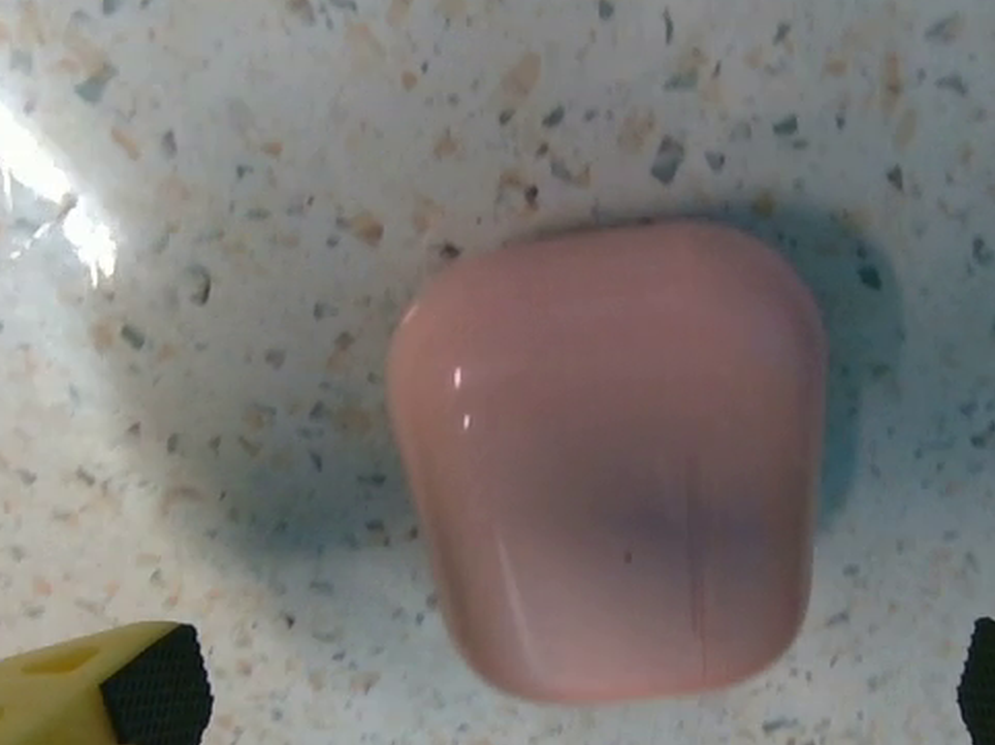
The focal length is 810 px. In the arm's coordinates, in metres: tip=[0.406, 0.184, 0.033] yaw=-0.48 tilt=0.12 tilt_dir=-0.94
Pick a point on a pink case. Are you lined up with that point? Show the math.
Pink case: at (607, 461)
Going straight down, the gripper lands at: (580, 657)
Gap right in the picture ≈ 0.003 m
Gap up in the picture ≈ 0.027 m
Picture right, in the arm's axes = (cos(yaw), sin(yaw)) = (cos(-0.48), sin(-0.48)) = (0.887, -0.462)
Picture up, in the arm's axes = (-sin(yaw), cos(yaw)) = (0.462, 0.887)
Move = gap right × picture right + gap up × picture up = 0.003 × (0.887, -0.462) + 0.027 × (0.462, 0.887) = (0.015, 0.023) m
Target = tip + move = (0.406, 0.184) + (0.015, 0.023) = (0.421, 0.207) m
Distance to move = √(0.015² + 0.023²) = 0.027 m
Lined up (within 0.02 m)? 0.027 ≥ 0.02, so no
